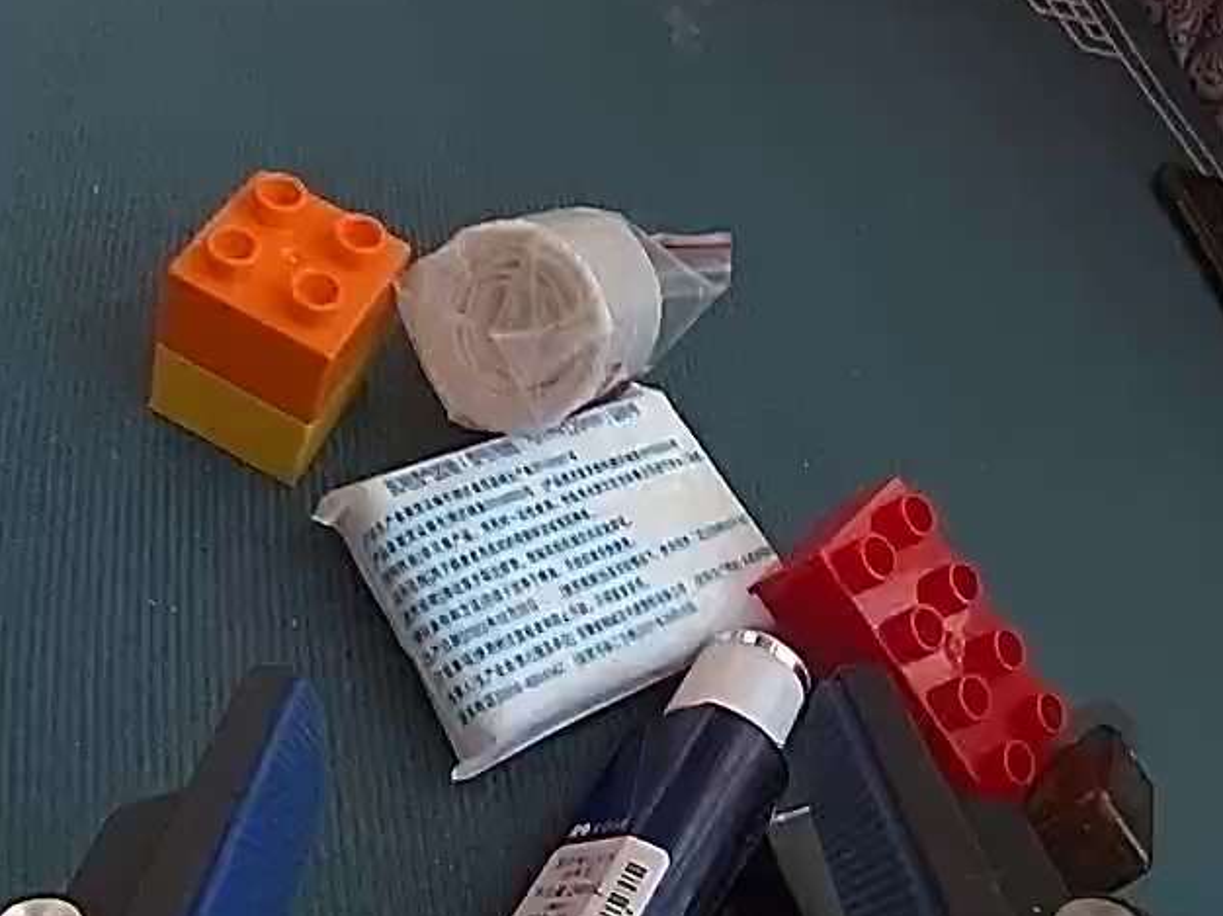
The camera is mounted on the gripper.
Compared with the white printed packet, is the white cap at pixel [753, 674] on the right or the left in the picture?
right
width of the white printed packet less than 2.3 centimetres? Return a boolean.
False
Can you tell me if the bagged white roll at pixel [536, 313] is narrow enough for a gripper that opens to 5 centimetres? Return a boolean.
True
